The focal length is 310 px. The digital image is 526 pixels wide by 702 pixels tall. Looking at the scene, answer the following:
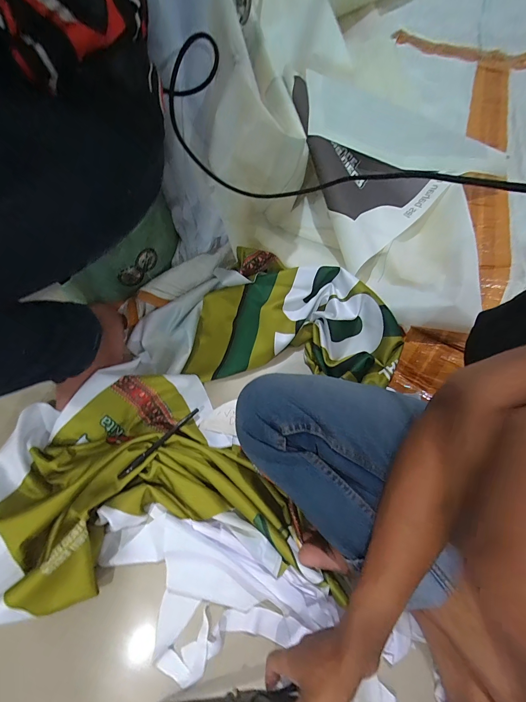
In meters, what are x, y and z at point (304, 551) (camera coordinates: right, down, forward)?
(0.054, 0.262, 0.406)

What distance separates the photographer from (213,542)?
435 mm

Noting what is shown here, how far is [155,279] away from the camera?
0.541m

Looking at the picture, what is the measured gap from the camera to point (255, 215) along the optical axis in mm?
609

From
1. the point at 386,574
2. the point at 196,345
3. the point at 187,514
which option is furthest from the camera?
the point at 196,345

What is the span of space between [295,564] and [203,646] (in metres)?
0.156

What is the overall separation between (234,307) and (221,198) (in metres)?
0.184

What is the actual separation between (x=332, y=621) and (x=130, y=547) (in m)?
0.291

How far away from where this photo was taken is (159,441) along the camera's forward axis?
0.482 m

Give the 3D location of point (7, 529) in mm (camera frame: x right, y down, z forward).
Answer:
(-339, 237, 412)

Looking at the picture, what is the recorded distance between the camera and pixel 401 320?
518 millimetres

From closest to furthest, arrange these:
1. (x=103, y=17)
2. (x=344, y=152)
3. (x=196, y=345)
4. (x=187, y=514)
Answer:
(x=103, y=17), (x=187, y=514), (x=196, y=345), (x=344, y=152)

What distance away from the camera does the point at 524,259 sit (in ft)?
2.001

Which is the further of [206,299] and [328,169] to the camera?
[328,169]

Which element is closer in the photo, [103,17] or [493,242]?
[103,17]

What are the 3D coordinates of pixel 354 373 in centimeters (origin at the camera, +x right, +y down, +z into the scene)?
(15.5, 3.8, 52.9)

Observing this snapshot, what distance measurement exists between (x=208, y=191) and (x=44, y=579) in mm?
591

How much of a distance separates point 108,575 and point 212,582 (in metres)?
0.148

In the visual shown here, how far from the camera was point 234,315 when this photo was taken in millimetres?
586

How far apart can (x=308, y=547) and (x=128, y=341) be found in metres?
0.443

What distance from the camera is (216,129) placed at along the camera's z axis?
1.442ft

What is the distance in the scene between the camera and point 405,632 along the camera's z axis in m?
0.401

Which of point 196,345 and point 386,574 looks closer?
point 386,574
